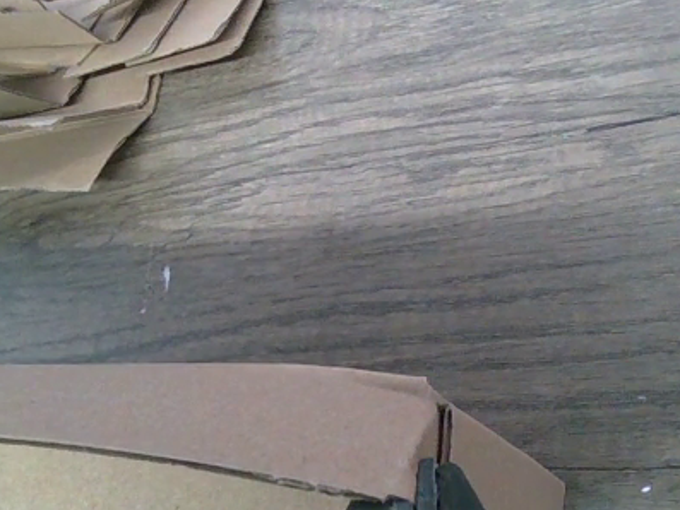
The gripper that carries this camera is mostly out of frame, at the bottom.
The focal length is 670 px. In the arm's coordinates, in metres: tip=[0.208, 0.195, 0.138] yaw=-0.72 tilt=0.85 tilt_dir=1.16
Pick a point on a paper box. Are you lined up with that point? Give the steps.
Paper box: pixel (119, 502)
Spot straight below the gripper: (413, 508)
Gap right in the image ~ -0.051 m
Gap up in the image ~ 0.001 m
Image right, in the arm's axes = (cos(yaw), sin(yaw)) = (cos(-0.72), sin(-0.72)) = (0.752, -0.659)
Image up, in the arm's axes = (-sin(yaw), cos(yaw)) = (0.659, 0.752)
Move = gap right * image right + gap up * image up = -0.051 * (0.752, -0.659) + 0.001 * (0.659, 0.752) = (-0.038, 0.034) m
Goal = tip + move = (0.208, 0.195) + (-0.038, 0.034) = (0.170, 0.229) m
Length of the move = sqrt((-0.038)**2 + 0.034**2) = 0.051 m
Lined up (within 0.02 m)? 0.051 >= 0.02, so no
